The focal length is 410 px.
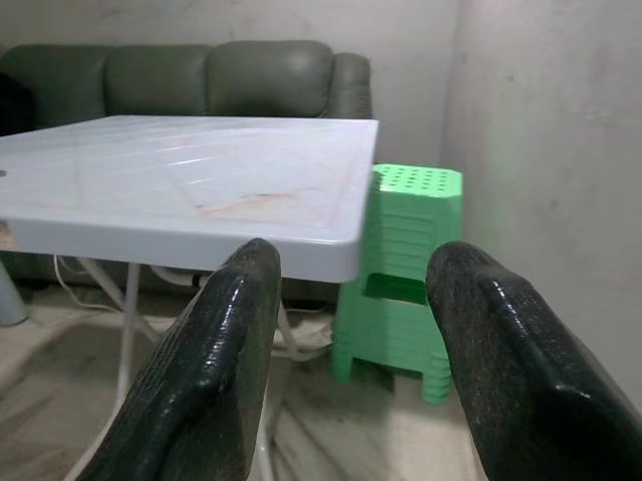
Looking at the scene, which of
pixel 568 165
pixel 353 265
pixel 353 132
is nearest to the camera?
pixel 353 265

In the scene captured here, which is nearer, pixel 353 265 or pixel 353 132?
pixel 353 265

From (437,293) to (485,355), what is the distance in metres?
0.026

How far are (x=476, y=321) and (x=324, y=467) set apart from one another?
927 mm

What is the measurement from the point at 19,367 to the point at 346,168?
1.133 m

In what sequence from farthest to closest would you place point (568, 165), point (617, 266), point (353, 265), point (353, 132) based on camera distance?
point (353, 132), point (568, 165), point (617, 266), point (353, 265)

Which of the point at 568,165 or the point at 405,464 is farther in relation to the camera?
the point at 405,464

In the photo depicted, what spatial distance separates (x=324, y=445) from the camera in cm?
91.3

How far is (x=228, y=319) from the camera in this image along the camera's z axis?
2.54 inches

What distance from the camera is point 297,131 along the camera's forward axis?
32.79 inches

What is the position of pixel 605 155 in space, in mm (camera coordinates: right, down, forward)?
(352, -99, 502)

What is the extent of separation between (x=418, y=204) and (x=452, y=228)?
0.299ft

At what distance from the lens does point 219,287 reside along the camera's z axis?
7.2 cm

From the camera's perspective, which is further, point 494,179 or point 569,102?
point 494,179

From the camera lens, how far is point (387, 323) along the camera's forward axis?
98.0 centimetres

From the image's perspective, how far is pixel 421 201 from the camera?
87.1cm

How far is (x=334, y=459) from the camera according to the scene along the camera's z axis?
34.73 inches

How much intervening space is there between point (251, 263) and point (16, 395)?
4.242ft

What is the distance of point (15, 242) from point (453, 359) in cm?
47.6

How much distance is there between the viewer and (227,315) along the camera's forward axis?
0.214 feet

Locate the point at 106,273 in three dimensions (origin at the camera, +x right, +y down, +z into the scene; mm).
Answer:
(-447, 78, 847)

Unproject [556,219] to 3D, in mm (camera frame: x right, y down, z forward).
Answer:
(358, -24, 618)

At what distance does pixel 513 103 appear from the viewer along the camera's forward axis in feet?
2.799
